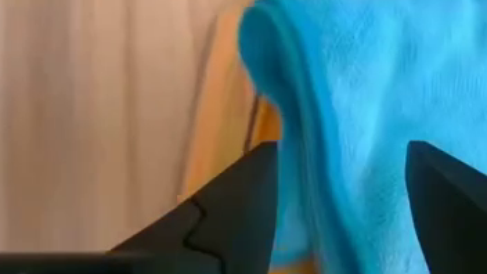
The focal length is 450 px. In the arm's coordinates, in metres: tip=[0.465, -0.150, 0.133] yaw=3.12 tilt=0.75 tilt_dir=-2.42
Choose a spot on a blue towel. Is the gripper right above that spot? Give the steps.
Blue towel: pixel (407, 107)
Spot straight below the gripper: (282, 152)
Error right in the image ≈ 0.037 m
Error up in the image ≈ 0.015 m
Image right, in the arm's axes = (cos(yaw), sin(yaw)) = (cos(3.12), sin(3.12)) = (-1.000, 0.022)
Image up, in the arm's axes = (-sin(yaw), cos(yaw)) = (-0.022, -1.000)
Move = error right × image right + error up × image up = 0.037 × (-1.000, 0.022) + 0.015 × (-0.022, -1.000) = (-0.037, -0.014) m
New position = tip + move = (0.465, -0.150) + (-0.037, -0.014) = (0.428, -0.164) m
Distance to move = √((-0.037)² + (-0.014)²) = 0.040 m
Lined up (within 0.02 m)? 0.040 ≥ 0.02, so no
